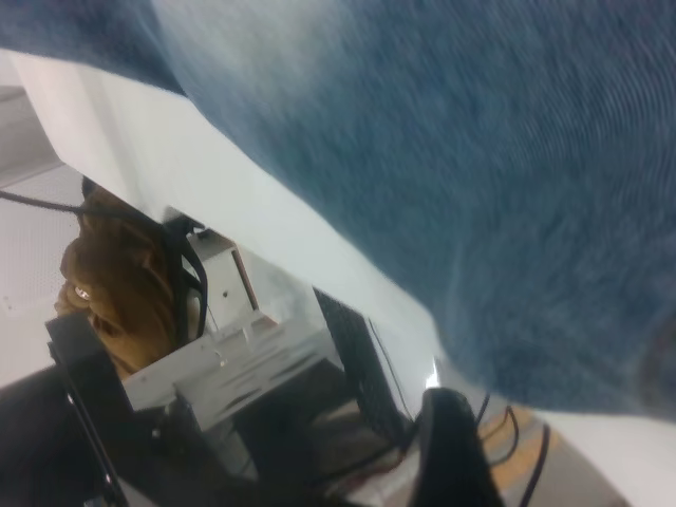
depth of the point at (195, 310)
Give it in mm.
That's 2629 mm.
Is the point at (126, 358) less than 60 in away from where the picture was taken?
no
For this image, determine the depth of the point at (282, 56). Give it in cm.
The camera is 17.5 cm from the point at (282, 56).
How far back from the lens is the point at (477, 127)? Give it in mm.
Around 135 mm.
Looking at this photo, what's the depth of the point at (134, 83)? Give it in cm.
It's roughly 36.8 cm from the lens.
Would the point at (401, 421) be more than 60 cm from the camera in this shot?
yes
